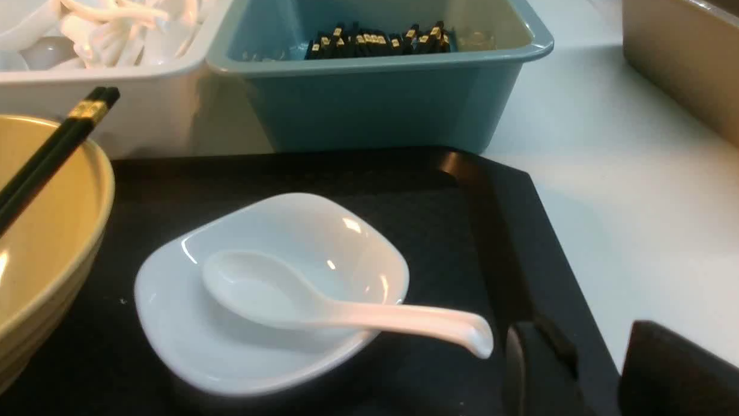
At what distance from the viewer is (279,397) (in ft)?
0.852

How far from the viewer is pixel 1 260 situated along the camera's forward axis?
1.041ft

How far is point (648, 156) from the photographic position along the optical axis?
0.414 meters

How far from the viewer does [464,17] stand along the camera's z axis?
53.9 cm

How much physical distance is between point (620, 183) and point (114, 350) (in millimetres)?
341

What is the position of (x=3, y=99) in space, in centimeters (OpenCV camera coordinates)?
(-25.6, -7.6, 39.0)

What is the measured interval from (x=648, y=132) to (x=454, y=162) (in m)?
0.170

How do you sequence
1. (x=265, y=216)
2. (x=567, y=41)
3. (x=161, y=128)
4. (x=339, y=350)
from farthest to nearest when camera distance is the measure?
(x=567, y=41)
(x=161, y=128)
(x=265, y=216)
(x=339, y=350)

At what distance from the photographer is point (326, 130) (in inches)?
16.02

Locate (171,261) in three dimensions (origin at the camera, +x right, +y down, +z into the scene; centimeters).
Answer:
(-10.8, 2.9, 30.2)

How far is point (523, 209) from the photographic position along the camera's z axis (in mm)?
339

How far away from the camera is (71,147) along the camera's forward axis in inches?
10.90

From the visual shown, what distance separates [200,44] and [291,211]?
5.89 inches

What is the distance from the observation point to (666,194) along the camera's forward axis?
37.5 centimetres

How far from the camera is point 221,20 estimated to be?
417mm

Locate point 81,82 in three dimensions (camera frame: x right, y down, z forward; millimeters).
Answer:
(-192, -84, 372)

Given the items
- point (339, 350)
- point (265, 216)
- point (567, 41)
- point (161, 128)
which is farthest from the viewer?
point (567, 41)

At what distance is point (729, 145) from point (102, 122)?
47.3 cm

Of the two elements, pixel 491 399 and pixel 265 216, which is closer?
pixel 491 399

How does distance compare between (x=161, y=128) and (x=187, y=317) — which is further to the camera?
(x=161, y=128)

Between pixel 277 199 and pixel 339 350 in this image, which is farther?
pixel 277 199

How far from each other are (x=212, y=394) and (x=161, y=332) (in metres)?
0.039

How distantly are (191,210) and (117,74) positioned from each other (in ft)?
0.330
